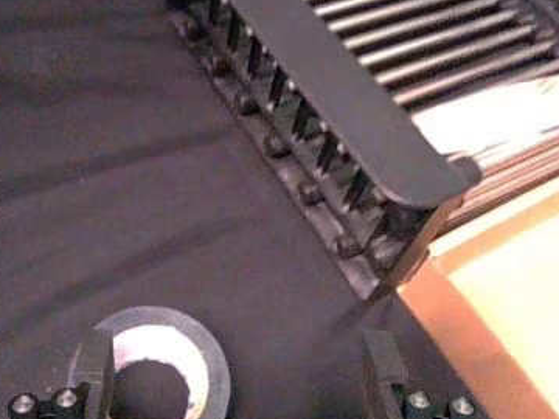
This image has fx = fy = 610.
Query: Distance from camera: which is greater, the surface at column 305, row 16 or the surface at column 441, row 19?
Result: The surface at column 441, row 19.
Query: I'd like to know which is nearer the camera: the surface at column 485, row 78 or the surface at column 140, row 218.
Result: the surface at column 140, row 218
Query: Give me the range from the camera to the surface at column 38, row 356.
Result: Its depth is about 24.4 centimeters.
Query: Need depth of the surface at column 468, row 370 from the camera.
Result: 26.7 centimeters from the camera.
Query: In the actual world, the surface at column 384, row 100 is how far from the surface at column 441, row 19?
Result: They're about 18.9 centimeters apart.
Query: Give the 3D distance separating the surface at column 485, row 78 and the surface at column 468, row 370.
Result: Roughly 19.0 centimeters in a straight line.
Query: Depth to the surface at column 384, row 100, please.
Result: Maybe 23.6 centimeters.
